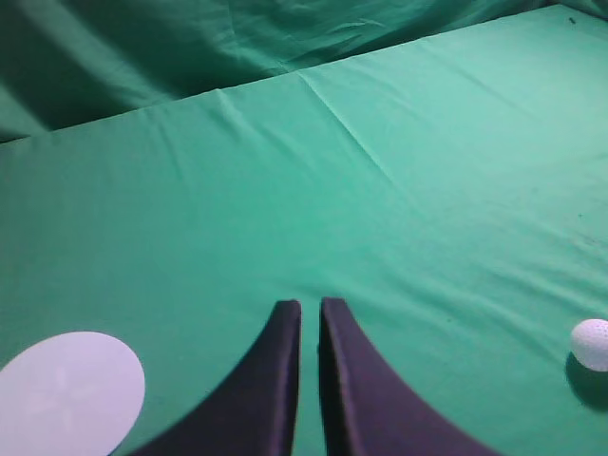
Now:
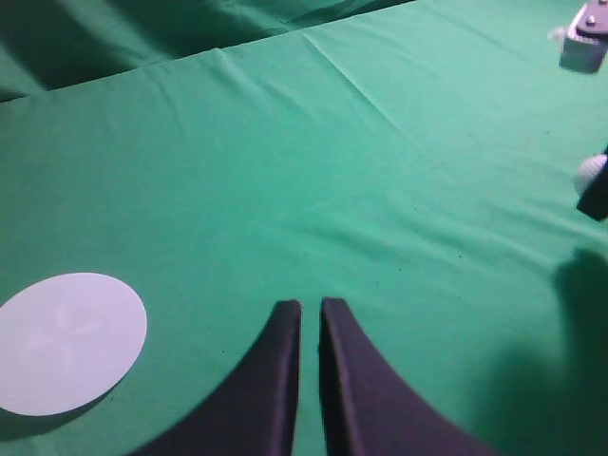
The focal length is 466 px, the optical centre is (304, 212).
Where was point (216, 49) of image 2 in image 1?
[216, 90]
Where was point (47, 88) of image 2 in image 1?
[49, 129]
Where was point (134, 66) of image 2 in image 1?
[136, 106]
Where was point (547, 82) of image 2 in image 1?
[538, 134]
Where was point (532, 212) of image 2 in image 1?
[519, 275]
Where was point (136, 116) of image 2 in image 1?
[136, 160]
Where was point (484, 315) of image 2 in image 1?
[469, 385]
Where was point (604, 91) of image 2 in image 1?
[593, 146]
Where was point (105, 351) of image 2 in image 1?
[102, 416]
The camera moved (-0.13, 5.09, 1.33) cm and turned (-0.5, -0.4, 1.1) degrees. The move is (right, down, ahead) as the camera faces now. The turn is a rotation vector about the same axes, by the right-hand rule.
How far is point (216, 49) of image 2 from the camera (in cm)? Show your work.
Same point in image 1: (216, 90)
Lens distortion: small
With the camera's turn undone = (216, 90) rotated by (0.5, 0.4, -1.1) degrees = (217, 87)
Disparity in y = 87 - 49 = 38 px
Pixels from centre = 87 - 212 = -125 px
Depth = (focal length * move down - pixels from centre * move ahead) / disparity = (466 * 5.09 - (-125) * 1.33) / 38 = (2371.94 - (-166.25)) / 38 = 2538.19 / 38 = 66.8 cm
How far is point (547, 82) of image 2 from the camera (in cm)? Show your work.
Same point in image 1: (538, 134)
Lens distortion: small
With the camera's turn undone = (538, 134) rotated by (0.5, 0.4, -1.1) degrees = (541, 125)
Disparity in y = 125 - 82 = 43 px
Pixels from centre = 125 - 212 = -87 px
Depth = (focal length * move down - pixels from centre * move ahead) / disparity = (466 * 5.09 - (-87) * 1.33) / 43 = (2371.94 - (-115.71)) / 43 = 2487.65 / 43 = 57.9 cm
